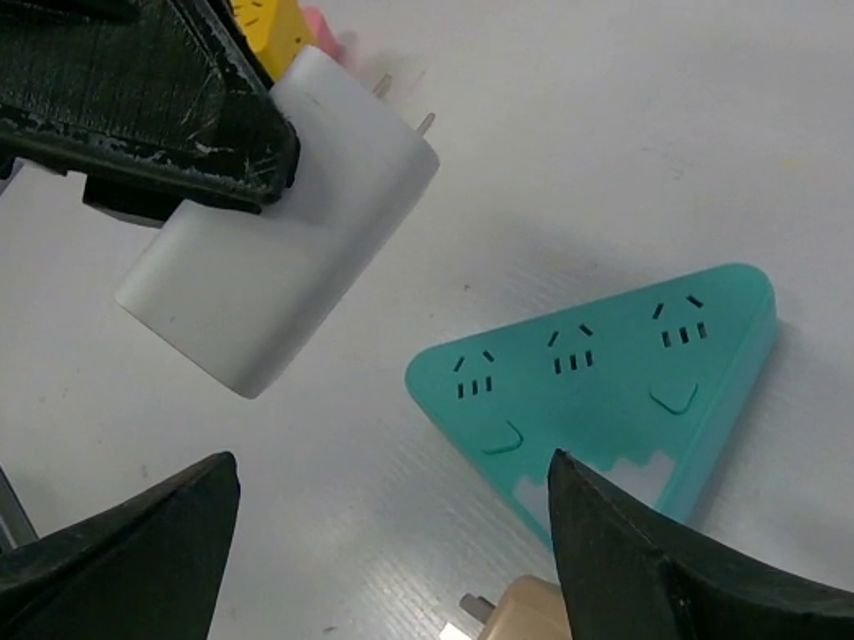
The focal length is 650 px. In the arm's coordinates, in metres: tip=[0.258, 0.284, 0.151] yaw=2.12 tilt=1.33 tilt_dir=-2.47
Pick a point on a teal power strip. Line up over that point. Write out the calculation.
Teal power strip: at (612, 393)
Going straight down, the gripper lands at: (389, 469)
Offset right in the image ≈ 0.036 m
Offset up in the image ≈ 0.053 m
Image right, in the arm's axes = (cos(yaw), sin(yaw)) = (cos(2.12), sin(2.12)) = (-0.522, 0.853)
Image up, in the arm's axes = (-sin(yaw), cos(yaw)) = (-0.853, -0.522)
Move = offset right · image right + offset up · image up = 0.036 · (-0.522, 0.853) + 0.053 · (-0.853, -0.522) = (-0.064, 0.003) m
New position = tip + move = (0.258, 0.284) + (-0.064, 0.003) = (0.194, 0.287) m
Length of the move = √((-0.064)² + 0.003²) = 0.064 m
Lined up to begin with (within 0.02 m)? 0.064 ≥ 0.02, so no
